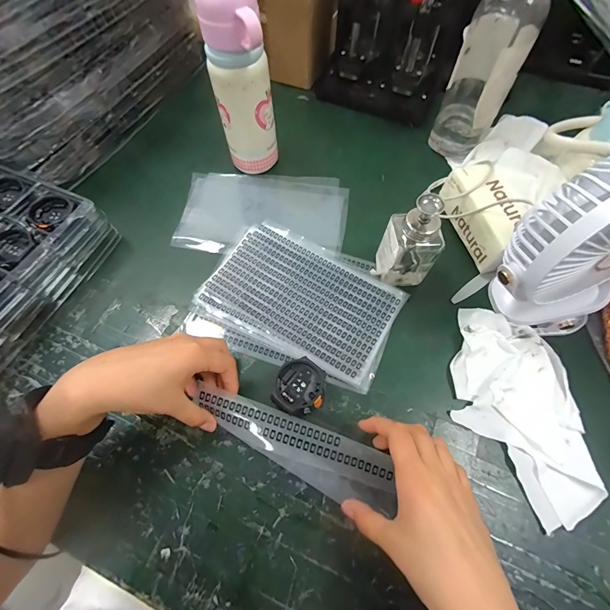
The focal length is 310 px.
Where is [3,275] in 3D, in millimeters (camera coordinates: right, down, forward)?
(-327, -32, 337)

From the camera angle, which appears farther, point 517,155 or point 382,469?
point 517,155

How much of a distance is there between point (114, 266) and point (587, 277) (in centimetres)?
54.0

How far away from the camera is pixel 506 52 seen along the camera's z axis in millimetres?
381

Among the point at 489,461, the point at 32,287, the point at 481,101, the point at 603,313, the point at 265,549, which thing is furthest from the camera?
the point at 481,101

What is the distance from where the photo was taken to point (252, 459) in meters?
0.310

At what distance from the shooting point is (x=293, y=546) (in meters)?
0.279

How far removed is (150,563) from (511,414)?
0.371 meters

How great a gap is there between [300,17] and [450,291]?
498mm

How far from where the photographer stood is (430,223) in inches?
12.83

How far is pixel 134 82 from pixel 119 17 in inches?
3.14

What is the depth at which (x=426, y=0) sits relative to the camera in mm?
439

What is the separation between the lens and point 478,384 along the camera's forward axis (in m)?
0.340

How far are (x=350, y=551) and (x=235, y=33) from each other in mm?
524

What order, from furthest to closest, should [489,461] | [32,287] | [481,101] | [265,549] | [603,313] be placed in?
[481,101] > [603,313] > [32,287] > [489,461] > [265,549]

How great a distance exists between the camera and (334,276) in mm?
400

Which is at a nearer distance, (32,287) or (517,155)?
(32,287)

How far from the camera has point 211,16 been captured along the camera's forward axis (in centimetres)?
32.5

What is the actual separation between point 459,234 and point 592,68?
521mm

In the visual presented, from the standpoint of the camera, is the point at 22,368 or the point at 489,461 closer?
the point at 489,461

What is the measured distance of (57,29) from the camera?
15.78 inches

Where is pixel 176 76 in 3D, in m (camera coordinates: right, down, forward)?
(-0.242, -0.432, 0.588)

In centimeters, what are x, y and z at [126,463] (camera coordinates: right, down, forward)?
(-17.7, 15.8, 30.9)
